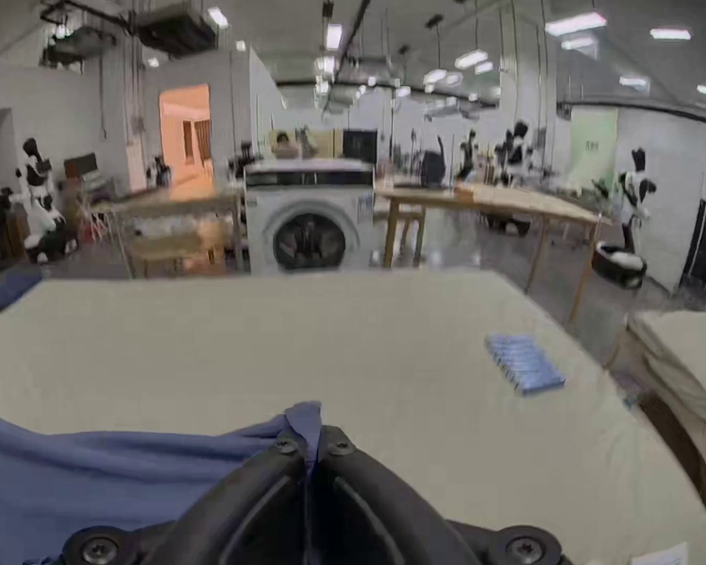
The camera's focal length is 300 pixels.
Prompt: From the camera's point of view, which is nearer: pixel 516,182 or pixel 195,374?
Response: Pixel 195,374

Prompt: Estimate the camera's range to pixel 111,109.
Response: About 3.87 meters

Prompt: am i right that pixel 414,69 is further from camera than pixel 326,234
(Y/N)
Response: Y

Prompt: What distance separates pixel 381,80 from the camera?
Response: About 6.65 meters

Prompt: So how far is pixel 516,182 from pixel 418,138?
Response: About 4.31 meters

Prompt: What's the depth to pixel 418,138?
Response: About 7.26 meters

